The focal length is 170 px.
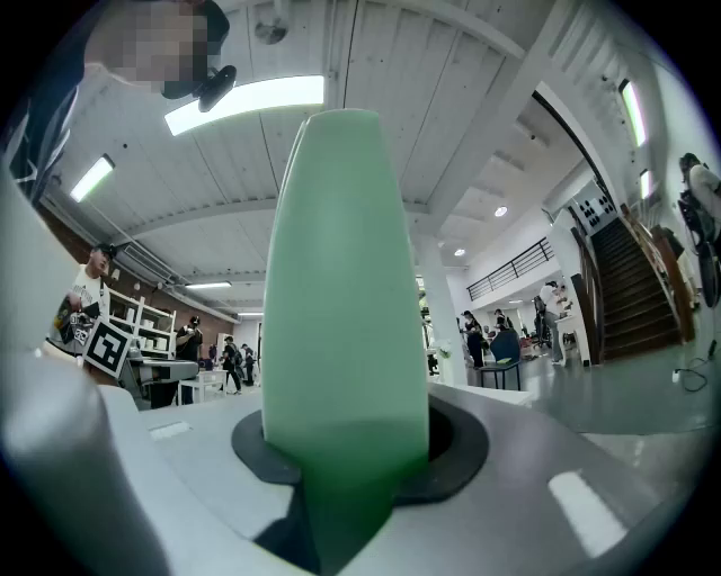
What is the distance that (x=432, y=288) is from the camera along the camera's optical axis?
2.09 metres

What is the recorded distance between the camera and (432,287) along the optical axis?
82.34 inches

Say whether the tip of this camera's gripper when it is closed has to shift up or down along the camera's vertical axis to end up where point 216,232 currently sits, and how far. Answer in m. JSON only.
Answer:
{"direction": "up", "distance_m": 0.986}

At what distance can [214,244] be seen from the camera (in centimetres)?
241.8

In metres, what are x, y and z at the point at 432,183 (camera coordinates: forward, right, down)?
(1.804, 0.888, -1.315)

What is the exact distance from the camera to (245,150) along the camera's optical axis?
120.4 centimetres

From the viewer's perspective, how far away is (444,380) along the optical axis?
105.4 cm

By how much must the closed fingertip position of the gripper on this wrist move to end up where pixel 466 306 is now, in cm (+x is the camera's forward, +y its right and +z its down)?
(722.9, 511.1, 69.7)

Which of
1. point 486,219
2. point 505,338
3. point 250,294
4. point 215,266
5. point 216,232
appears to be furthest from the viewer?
point 486,219

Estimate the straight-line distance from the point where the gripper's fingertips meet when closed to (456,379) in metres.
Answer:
2.17

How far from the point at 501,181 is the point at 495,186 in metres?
0.33

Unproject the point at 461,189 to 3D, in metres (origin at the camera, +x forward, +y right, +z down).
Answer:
(1.575, 1.133, -1.132)

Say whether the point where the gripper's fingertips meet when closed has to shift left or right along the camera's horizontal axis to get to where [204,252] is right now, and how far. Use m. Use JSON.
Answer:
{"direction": "left", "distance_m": 2.949}

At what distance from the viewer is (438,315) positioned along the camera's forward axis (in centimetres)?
196.6

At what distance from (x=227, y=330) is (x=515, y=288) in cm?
1117.8

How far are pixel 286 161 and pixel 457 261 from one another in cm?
842.7

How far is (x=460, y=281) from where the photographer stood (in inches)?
309.85

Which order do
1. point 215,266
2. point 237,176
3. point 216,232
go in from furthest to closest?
point 215,266
point 216,232
point 237,176

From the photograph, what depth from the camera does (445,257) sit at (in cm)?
760.6

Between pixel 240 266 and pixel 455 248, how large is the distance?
8251 mm

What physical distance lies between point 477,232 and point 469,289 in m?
2.81

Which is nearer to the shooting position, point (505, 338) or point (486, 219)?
point (505, 338)

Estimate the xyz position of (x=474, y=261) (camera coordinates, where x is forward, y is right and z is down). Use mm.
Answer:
(7414, 5662, -1444)

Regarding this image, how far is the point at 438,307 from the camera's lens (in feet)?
6.52

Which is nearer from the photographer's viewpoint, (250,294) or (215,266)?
(215,266)

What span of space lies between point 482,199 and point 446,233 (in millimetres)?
2052

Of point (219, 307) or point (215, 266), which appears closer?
point (215, 266)
